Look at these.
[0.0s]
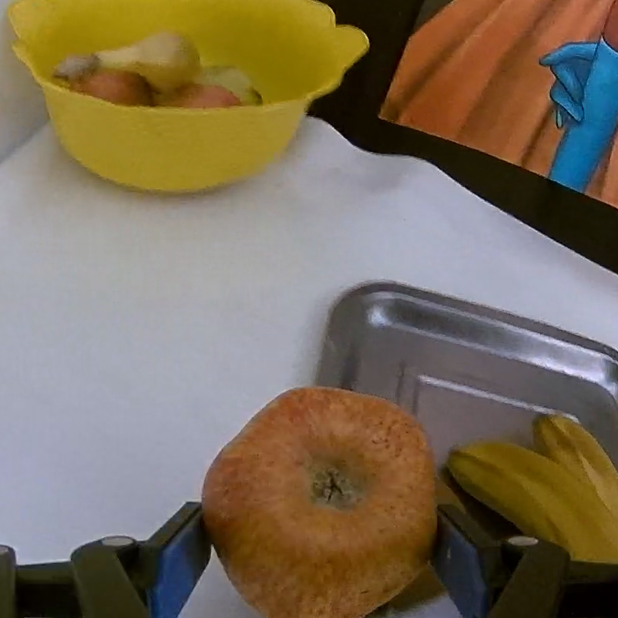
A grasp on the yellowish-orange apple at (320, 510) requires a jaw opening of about 57 mm.
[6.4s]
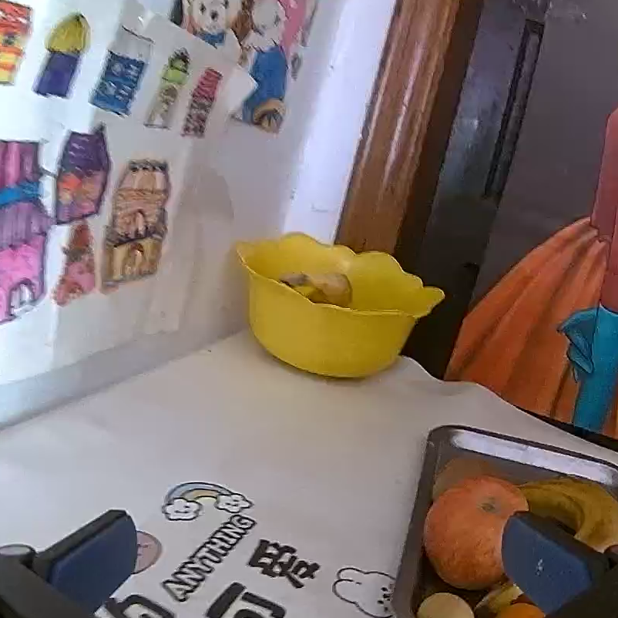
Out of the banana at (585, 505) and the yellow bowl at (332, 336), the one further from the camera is the yellow bowl.
